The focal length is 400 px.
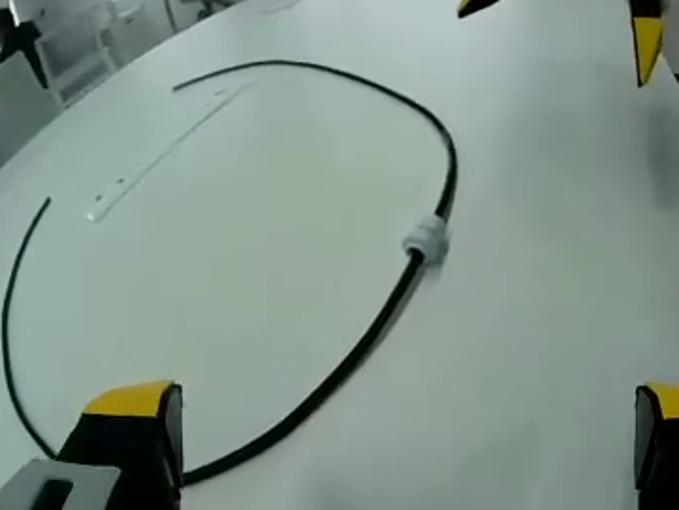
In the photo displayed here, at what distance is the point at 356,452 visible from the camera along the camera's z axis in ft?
0.596

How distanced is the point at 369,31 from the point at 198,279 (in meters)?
0.535

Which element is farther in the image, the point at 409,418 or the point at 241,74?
the point at 241,74

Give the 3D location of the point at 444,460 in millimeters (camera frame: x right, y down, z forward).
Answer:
(46, 100, 168)

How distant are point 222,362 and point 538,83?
0.416m

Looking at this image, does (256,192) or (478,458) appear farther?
(256,192)

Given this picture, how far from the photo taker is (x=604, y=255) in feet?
0.710

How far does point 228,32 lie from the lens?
83.9 cm

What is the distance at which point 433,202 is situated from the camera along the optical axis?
0.935 ft

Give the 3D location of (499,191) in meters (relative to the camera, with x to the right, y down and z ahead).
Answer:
(0.119, -0.047, 0.277)

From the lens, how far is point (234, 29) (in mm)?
852

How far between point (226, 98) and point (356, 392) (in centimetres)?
45.8

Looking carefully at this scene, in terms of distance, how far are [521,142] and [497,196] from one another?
0.078 meters

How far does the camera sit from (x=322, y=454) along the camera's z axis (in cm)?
18.5

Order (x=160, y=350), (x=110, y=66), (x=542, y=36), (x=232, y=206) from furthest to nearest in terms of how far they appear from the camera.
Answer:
(x=110, y=66) → (x=542, y=36) → (x=232, y=206) → (x=160, y=350)

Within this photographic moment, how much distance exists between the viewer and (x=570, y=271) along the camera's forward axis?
21.6 cm

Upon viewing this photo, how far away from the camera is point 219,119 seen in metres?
0.471

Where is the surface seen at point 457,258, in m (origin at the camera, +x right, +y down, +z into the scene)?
(0.075, 0.003, 0.246)

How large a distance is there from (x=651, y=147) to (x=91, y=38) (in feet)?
10.219

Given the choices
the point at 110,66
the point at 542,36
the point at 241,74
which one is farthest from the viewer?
the point at 110,66

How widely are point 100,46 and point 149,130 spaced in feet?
8.501

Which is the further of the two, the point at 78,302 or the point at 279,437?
the point at 78,302

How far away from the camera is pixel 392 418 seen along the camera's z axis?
18.9 cm
